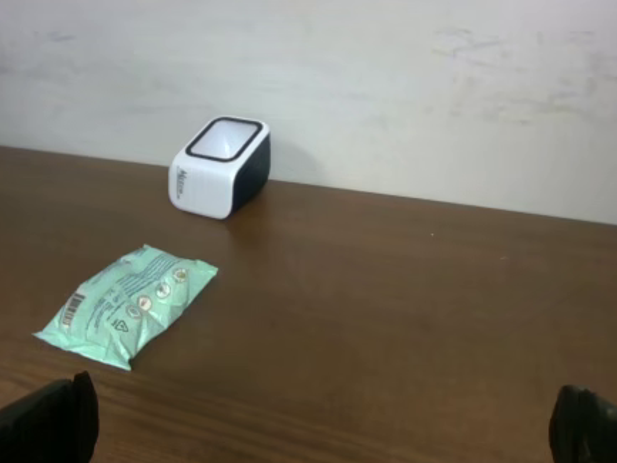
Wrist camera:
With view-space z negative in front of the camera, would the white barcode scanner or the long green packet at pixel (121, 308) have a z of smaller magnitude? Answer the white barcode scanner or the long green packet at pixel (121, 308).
the long green packet

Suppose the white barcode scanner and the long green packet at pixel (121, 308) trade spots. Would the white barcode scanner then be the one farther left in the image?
yes

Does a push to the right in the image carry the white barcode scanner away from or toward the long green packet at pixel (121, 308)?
away from

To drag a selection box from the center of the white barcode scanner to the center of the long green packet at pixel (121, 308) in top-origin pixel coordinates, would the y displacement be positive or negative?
positive

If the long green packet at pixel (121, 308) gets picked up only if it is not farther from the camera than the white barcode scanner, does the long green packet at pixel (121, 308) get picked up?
yes

